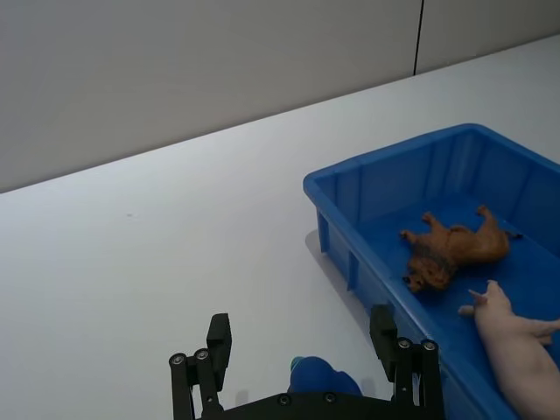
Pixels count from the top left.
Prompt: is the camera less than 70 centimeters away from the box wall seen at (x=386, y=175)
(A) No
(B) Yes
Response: (B) Yes

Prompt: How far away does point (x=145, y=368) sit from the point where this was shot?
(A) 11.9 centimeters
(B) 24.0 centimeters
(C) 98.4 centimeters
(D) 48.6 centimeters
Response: (B) 24.0 centimeters

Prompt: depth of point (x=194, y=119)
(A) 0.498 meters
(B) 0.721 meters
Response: (A) 0.498 meters

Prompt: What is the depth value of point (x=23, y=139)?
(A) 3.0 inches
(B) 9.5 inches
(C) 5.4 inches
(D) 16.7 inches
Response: (D) 16.7 inches

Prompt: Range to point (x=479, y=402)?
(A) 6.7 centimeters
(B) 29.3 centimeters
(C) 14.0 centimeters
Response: (C) 14.0 centimeters

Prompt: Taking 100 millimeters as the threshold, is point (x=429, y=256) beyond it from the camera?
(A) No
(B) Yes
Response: (B) Yes

